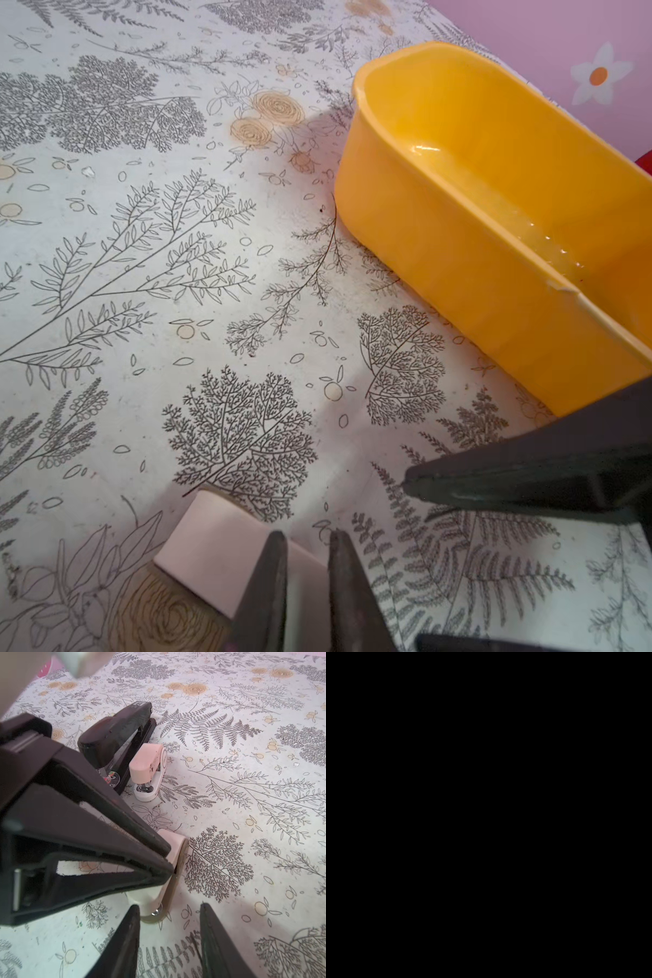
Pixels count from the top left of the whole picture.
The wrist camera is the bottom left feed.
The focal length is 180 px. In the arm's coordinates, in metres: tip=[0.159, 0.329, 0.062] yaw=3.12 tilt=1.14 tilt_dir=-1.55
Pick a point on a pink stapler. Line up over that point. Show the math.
Pink stapler: at (177, 847)
Spot straight below the gripper: (174, 929)
Gap right in the image ≈ 0.005 m
Gap up in the image ≈ 0.047 m
Image right, in the arm's axes = (cos(yaw), sin(yaw)) = (cos(3.12), sin(3.12)) = (-1.000, 0.022)
Image up, in the arm's axes = (-sin(yaw), cos(yaw)) = (-0.022, -1.000)
Move = gap right × image right + gap up × image up = 0.005 × (-1.000, 0.022) + 0.047 × (-0.022, -1.000) = (-0.006, -0.047) m
New position = tip + move = (0.159, 0.329) + (-0.006, -0.047) = (0.153, 0.282) m
Length of the move = √((-0.006)² + (-0.047)²) = 0.047 m
Lined up to begin with (within 0.02 m)? 0.047 ≥ 0.02, so no
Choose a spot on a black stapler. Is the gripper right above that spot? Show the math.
Black stapler: at (118, 734)
Spot straight below the gripper: (174, 929)
Gap right in the image ≈ -0.053 m
Gap up in the image ≈ 0.162 m
Image right, in the arm's axes = (cos(yaw), sin(yaw)) = (cos(3.12), sin(3.12)) = (-1.000, 0.022)
Image up, in the arm's axes = (-sin(yaw), cos(yaw)) = (-0.022, -1.000)
Move = gap right × image right + gap up × image up = -0.053 × (-1.000, 0.022) + 0.162 × (-0.022, -1.000) = (0.049, -0.163) m
New position = tip + move = (0.159, 0.329) + (0.049, -0.163) = (0.208, 0.166) m
Length of the move = √(0.049² + (-0.163)²) = 0.170 m
Lined up (within 0.02 m)? 0.170 ≥ 0.02, so no
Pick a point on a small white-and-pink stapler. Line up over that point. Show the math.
Small white-and-pink stapler: at (149, 770)
Spot straight below the gripper: (174, 929)
Gap right in the image ≈ -0.020 m
Gap up in the image ≈ 0.122 m
Image right, in the arm's axes = (cos(yaw), sin(yaw)) = (cos(3.12), sin(3.12)) = (-1.000, 0.022)
Image up, in the arm's axes = (-sin(yaw), cos(yaw)) = (-0.022, -1.000)
Move = gap right × image right + gap up × image up = -0.020 × (-1.000, 0.022) + 0.122 × (-0.022, -1.000) = (0.017, -0.122) m
New position = tip + move = (0.159, 0.329) + (0.017, -0.122) = (0.176, 0.207) m
Length of the move = √(0.017² + (-0.122)²) = 0.123 m
Lined up to begin with (within 0.02 m)? 0.123 ≥ 0.02, so no
